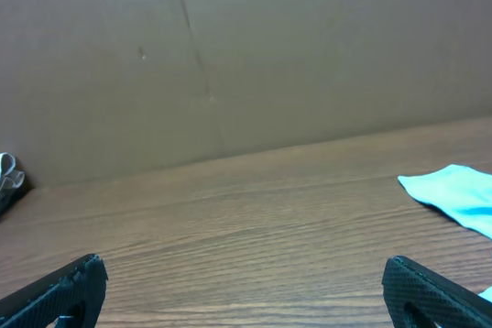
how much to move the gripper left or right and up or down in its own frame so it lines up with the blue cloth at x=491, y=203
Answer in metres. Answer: Shift 0.282 m right and 0.112 m down.
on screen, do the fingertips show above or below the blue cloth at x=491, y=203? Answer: In the photo, the fingertips are below the blue cloth at x=491, y=203.
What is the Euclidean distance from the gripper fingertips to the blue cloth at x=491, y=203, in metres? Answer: My estimate: 0.373 m.
